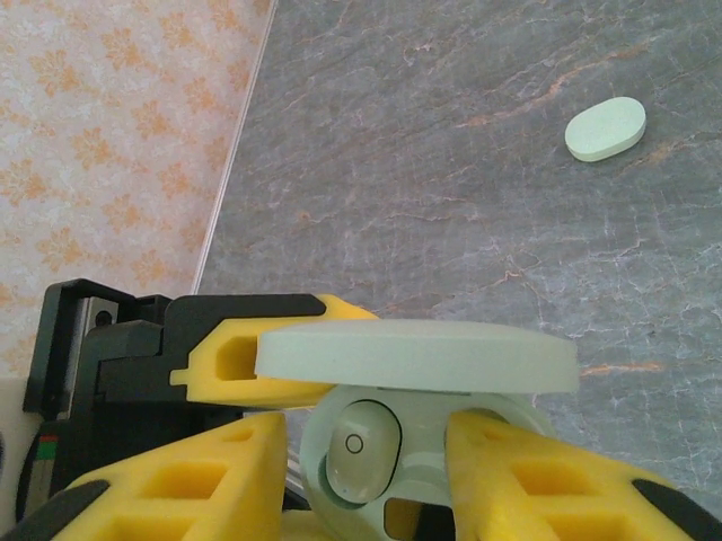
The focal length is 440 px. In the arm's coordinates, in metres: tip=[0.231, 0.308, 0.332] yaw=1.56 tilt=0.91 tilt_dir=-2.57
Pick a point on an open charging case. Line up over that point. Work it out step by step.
Open charging case: at (417, 358)
Spot straight below the gripper: (370, 432)
Gap right in the picture ≈ 0.025 m
Gap up in the picture ≈ 0.013 m
Picture right, in the arm's axes = (cos(yaw), sin(yaw)) = (cos(1.56), sin(1.56)) = (0.011, 1.000)
Picture up, in the arm's axes = (-sin(yaw), cos(yaw)) = (-1.000, 0.011)
Move = gap right * picture right + gap up * picture up = 0.025 * (0.011, 1.000) + 0.013 * (-1.000, 0.011) = (-0.013, 0.025) m
Target = tip + move = (0.231, 0.308) + (-0.013, 0.025) = (0.218, 0.333) m
Distance to move = sqrt((-0.013)^2 + 0.025^2) = 0.028 m
Lined up to begin with (within 0.02 m)? 0.028 >= 0.02, so no
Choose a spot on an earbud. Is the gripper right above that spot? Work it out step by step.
Earbud: at (359, 457)
Spot straight below the gripper: (370, 432)
Gap right in the picture ≈ -0.003 m
Gap up in the picture ≈ -0.005 m
Picture right, in the arm's axes = (cos(yaw), sin(yaw)) = (cos(1.56), sin(1.56)) = (0.011, 1.000)
Picture up, in the arm's axes = (-sin(yaw), cos(yaw)) = (-1.000, 0.011)
Move = gap right * picture right + gap up * picture up = -0.003 * (0.011, 1.000) + (-0.005) * (-1.000, 0.011) = (0.005, -0.003) m
Target = tip + move = (0.231, 0.308) + (0.005, -0.003) = (0.236, 0.305) m
Distance to move = sqrt(0.005^2 + (-0.003)^2) = 0.006 m
Lined up (within 0.02 m)? 0.006 < 0.02, so yes
